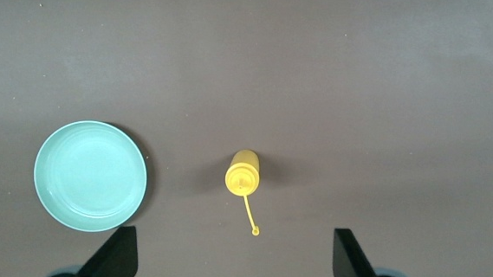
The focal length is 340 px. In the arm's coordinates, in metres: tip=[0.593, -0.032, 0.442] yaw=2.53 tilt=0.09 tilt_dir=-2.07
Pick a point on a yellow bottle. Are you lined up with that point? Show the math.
Yellow bottle: at (242, 172)
Going straight down, the gripper lands at: (254, 140)
Gap right in the picture ≈ -0.014 m
Gap up in the picture ≈ -0.028 m
Picture right, in the arm's axes = (cos(yaw), sin(yaw)) = (cos(2.53), sin(2.53)) = (-0.819, 0.574)
Picture up, in the arm's axes = (-sin(yaw), cos(yaw)) = (-0.574, -0.819)
Move = gap right × picture right + gap up × picture up = -0.014 × (-0.819, 0.574) + (-0.028) × (-0.574, -0.819) = (0.028, 0.015) m
New position = tip + move = (0.593, -0.032) + (0.028, 0.015) = (0.621, -0.017) m
Distance to move = √(0.028² + 0.015²) = 0.032 m
Lined up (within 0.02 m)? 0.032 ≥ 0.02, so no
